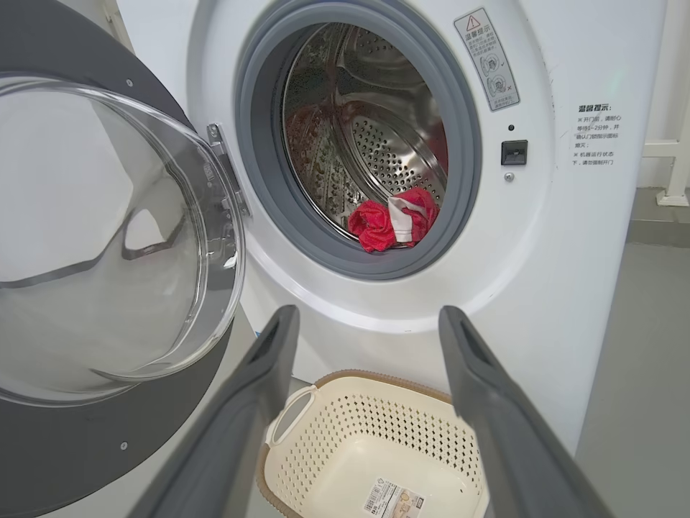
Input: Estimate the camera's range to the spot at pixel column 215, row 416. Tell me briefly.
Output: Estimated at 7.0 centimetres.
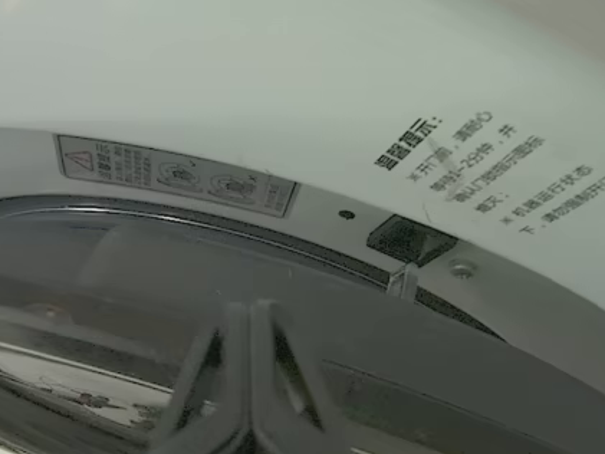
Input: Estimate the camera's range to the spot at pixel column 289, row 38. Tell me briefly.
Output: Estimated at 12.7 centimetres.
